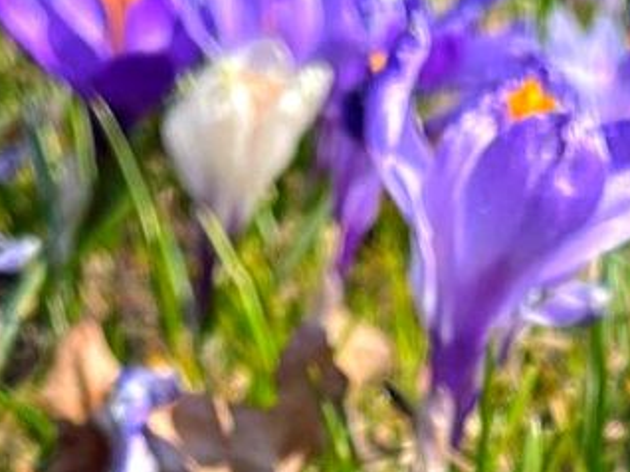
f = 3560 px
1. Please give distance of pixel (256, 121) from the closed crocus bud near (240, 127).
0.003 metres
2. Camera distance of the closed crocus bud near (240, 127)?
0.600 metres
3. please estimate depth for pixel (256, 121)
0.600 metres
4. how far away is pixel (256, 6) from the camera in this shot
0.616 metres
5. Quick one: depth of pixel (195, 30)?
0.607 metres
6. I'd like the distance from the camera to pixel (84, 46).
0.616 metres
